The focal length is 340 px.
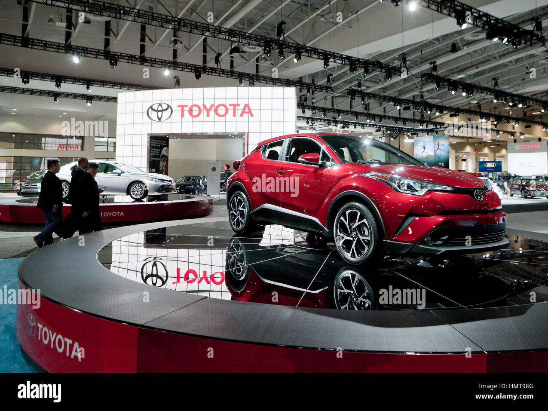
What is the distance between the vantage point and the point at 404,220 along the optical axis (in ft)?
8.78

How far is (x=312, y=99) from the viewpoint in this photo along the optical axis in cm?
2211

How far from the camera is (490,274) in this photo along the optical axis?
2879 mm

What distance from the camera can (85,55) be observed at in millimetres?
13877

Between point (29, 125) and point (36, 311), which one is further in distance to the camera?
point (29, 125)

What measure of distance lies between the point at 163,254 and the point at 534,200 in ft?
67.3

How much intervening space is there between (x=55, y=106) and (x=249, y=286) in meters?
24.8

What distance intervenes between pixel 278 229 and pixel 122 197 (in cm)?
1063

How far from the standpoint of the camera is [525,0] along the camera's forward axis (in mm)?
10249

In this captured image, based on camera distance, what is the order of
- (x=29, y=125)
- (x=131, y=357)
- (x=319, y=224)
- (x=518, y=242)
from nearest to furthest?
(x=131, y=357), (x=319, y=224), (x=518, y=242), (x=29, y=125)

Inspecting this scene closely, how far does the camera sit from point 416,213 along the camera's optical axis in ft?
8.65

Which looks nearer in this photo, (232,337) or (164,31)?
(232,337)

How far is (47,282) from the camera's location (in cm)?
239

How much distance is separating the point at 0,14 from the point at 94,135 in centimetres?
1141

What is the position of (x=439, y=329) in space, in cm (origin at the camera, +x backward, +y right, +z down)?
(-170, 82, 61)

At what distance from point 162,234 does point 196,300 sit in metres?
3.02

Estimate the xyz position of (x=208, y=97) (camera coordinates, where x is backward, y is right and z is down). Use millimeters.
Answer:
(-13441, -2545, -4211)

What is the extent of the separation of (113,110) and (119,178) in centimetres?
1522

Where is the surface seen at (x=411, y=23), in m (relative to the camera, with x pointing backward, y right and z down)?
(-12.42, 4.95, -6.57)

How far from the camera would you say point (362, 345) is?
1.52 meters

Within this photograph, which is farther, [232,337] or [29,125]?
[29,125]

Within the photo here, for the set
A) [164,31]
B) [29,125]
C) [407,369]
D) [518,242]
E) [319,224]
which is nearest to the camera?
[407,369]

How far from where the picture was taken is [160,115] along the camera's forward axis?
14106 mm
